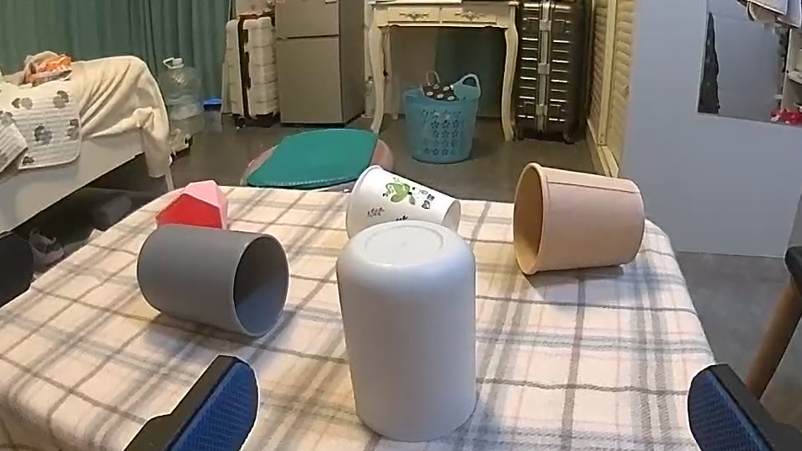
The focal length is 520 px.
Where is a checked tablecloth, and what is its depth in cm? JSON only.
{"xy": [559, 405], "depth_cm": 28.1}
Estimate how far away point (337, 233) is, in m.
0.48
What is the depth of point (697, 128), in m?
1.37
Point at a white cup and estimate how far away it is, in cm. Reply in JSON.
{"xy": [407, 334], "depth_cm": 23.2}
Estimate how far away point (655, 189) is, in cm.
146.1
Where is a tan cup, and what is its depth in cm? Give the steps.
Location: (576, 218)
Endpoints: (573, 172), (583, 269)
Apparent size = √((583 − 573)² + (269 − 172)²) = 98 px
Actual size ≈ 7.6 cm
Distance from the camera = focal length × actual size / apparent size = 520 × 7.6 / 98 = 40.3 cm
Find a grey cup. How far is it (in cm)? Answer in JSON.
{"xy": [214, 271], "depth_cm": 30.2}
